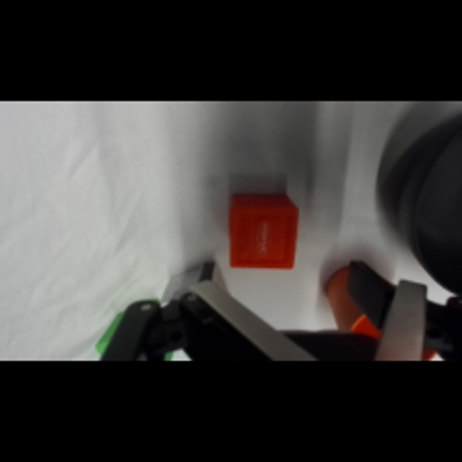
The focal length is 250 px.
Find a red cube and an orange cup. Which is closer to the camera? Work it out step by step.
Red cube: pixel (262, 229), depth ≈ 21.4 cm
Orange cup: pixel (341, 298), depth ≈ 24.3 cm
Depths: 21.4 < 24.3
Answer: red cube
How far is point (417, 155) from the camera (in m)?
0.231
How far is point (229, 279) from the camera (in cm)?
28.2
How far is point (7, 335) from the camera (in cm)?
31.4
